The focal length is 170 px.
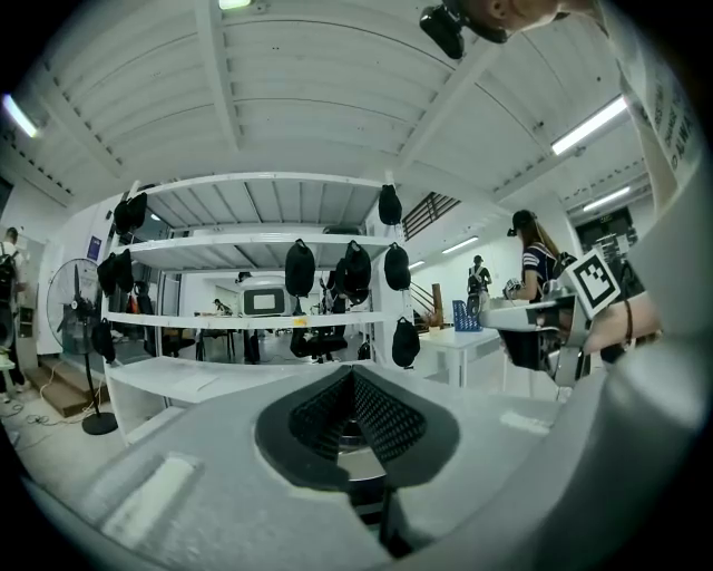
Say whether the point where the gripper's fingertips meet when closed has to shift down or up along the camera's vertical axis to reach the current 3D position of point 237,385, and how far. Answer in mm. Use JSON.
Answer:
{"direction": "down", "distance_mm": 538}

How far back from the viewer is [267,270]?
133.6cm

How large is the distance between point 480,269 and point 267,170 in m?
4.310

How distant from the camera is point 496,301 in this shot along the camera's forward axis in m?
3.090

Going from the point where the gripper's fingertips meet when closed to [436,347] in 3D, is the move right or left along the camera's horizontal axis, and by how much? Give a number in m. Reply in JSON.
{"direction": "right", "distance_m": 0.657}

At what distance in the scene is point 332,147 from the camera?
5.343 feet

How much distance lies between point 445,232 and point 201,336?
5475 mm

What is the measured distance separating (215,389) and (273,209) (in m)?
1.295

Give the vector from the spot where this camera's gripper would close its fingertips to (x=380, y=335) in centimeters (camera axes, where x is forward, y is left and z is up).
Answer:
(124.9, -23.4, -37.9)

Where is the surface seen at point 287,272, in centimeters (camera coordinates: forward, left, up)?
(73.8, 28.8, 4.9)

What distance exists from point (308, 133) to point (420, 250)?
189.50 inches

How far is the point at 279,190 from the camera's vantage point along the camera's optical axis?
1014mm

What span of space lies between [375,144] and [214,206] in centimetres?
184.5

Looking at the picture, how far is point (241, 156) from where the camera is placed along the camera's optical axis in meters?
1.407

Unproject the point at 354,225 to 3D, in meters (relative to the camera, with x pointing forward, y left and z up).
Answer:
(1.606, -0.034, 0.568)

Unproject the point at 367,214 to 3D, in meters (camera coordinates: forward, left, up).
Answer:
(1.430, -0.140, 0.612)

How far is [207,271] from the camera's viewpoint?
119.4cm

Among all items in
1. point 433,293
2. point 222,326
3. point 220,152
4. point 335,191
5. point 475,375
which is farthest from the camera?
point 433,293

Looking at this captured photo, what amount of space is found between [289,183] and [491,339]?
1961 millimetres

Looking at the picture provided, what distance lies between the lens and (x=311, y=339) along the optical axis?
170.7cm

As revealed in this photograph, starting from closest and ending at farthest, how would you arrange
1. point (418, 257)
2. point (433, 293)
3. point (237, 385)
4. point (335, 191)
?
point (237, 385)
point (335, 191)
point (433, 293)
point (418, 257)

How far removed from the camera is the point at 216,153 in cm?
128.7

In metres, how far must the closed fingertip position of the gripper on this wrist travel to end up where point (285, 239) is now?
0.829

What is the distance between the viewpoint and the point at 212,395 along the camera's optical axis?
607 millimetres

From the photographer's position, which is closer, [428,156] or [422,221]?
[428,156]

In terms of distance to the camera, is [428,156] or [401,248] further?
[428,156]

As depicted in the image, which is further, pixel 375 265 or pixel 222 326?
pixel 375 265
